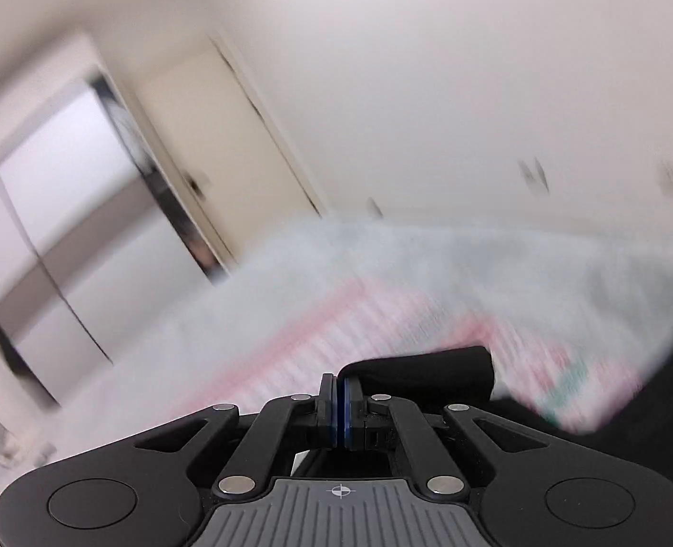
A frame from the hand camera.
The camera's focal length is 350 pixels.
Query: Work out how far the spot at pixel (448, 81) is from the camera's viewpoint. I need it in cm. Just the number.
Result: 113.3
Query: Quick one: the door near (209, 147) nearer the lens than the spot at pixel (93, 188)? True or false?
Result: False
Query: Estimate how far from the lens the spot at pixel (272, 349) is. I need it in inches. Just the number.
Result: 24.5
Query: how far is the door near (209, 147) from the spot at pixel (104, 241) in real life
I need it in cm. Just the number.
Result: 104.5
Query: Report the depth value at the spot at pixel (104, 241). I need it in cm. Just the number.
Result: 178.4
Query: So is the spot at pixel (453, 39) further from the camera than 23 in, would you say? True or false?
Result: True
